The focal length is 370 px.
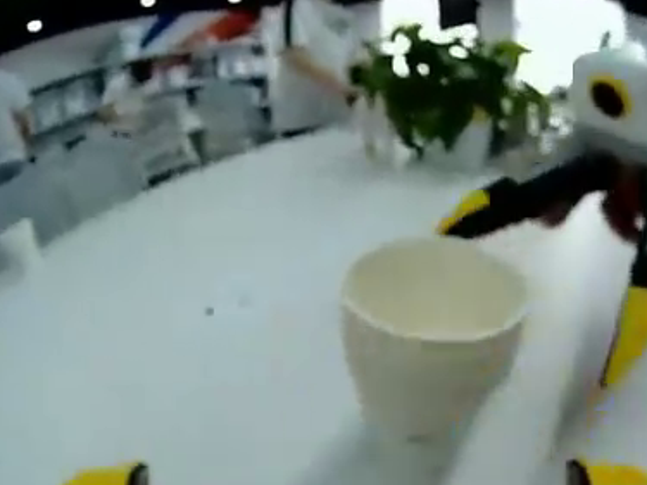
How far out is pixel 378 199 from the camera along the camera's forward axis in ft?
1.876

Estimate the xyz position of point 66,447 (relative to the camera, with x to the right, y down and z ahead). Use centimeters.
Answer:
(-20.0, 14.1, 19.4)

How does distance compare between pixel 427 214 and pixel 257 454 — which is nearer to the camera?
pixel 257 454

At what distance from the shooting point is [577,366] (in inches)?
8.56

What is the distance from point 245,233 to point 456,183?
1.243 ft

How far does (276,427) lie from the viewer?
0.686 feet

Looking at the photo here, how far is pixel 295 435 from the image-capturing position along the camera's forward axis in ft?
0.664

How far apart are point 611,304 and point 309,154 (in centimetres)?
79.1

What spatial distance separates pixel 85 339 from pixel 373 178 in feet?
1.789

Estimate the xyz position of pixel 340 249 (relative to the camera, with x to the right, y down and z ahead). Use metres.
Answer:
(0.020, 0.008, 0.425)

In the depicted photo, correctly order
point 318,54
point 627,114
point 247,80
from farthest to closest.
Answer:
point 247,80
point 318,54
point 627,114

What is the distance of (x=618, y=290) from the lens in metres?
0.296

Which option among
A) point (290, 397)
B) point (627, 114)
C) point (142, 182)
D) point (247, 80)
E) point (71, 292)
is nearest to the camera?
point (627, 114)

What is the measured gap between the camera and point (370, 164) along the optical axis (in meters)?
0.785

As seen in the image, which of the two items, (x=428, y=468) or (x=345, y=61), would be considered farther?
(x=345, y=61)

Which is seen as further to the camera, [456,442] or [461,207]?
[461,207]

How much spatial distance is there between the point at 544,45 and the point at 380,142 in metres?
5.160

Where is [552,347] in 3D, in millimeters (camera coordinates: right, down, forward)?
(182, 76, 241)

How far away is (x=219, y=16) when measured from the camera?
4.785 meters

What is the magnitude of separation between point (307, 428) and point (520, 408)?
0.140m

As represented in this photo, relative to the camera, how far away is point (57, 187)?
68.9cm

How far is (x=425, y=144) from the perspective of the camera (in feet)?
2.337

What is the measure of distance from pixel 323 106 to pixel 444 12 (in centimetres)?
126.4
